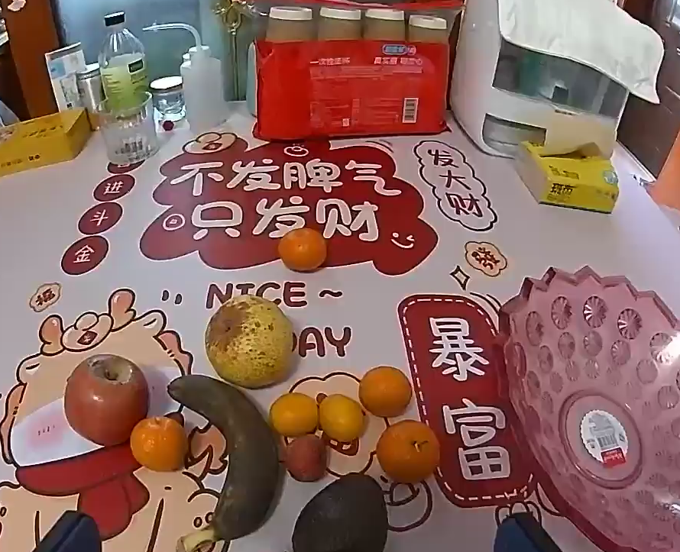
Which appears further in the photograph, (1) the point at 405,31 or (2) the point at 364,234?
(1) the point at 405,31

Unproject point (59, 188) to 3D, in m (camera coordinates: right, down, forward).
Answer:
(-0.381, -0.142, 0.567)

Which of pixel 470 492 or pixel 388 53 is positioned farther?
pixel 388 53

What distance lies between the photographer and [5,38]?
1.56 metres

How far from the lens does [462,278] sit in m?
0.48

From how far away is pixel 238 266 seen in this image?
1.525 ft

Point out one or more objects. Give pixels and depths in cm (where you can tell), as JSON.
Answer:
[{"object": "empty pink plastic fruit bowl", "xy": [624, 424], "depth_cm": 36.4}, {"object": "white appliance", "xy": [548, 72], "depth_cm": 59.0}, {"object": "red apple", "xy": [106, 397], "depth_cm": 28.9}, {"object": "yellow tissue box", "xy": [571, 175], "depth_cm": 58.9}, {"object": "glass", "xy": [131, 136]}, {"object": "yellow tin", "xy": [32, 145], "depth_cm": 59.6}]

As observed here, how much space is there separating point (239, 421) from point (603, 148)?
0.62 meters

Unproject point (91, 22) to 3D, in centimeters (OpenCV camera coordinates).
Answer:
(-40.2, -47.2, 65.3)

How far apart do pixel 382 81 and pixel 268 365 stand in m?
0.47

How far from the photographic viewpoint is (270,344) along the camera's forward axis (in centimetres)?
33.6

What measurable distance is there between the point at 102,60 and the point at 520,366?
2.311 feet

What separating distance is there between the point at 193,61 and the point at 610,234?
2.089ft

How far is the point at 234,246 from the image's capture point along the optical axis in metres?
0.49

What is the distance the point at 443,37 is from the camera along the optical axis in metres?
0.62

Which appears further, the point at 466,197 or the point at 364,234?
the point at 466,197

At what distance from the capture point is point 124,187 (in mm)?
565

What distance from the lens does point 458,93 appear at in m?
0.71
